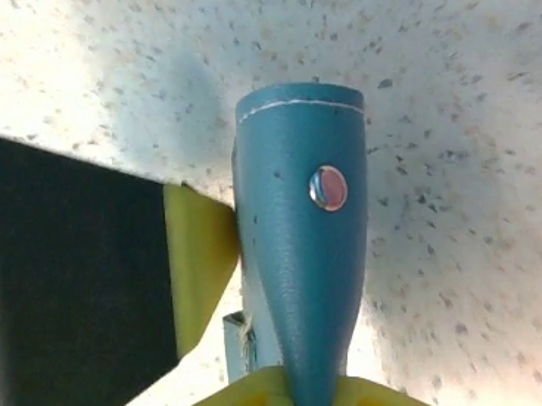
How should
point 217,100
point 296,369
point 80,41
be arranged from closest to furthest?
point 296,369 < point 217,100 < point 80,41

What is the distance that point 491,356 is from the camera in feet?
0.537

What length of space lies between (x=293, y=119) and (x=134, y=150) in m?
0.152

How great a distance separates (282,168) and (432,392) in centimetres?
11.9

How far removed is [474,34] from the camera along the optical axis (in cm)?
16.1

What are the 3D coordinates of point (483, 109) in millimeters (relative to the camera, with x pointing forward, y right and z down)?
(161, 61, -27)

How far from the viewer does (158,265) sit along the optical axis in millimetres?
110

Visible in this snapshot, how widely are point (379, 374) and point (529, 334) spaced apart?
0.048 meters

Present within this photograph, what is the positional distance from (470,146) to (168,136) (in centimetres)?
11.0

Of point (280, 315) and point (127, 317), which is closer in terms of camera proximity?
point (280, 315)

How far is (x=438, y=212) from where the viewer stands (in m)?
0.169

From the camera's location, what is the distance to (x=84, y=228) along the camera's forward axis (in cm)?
10.1

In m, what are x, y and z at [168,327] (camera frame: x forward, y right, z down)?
(0.112, -0.019, 0.024)

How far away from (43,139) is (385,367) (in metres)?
0.168

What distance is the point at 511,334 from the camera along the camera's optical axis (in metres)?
0.160

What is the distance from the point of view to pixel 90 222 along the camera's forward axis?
10.1 cm

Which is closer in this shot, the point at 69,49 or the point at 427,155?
the point at 427,155

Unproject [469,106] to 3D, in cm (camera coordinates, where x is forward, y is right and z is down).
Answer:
(16.3, 5.7, -2.8)

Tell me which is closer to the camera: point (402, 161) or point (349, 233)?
point (349, 233)

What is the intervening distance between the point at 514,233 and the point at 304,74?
83 millimetres

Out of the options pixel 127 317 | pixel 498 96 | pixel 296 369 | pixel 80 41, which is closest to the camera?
pixel 296 369

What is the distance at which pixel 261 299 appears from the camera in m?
0.088

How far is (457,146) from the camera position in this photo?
0.165m
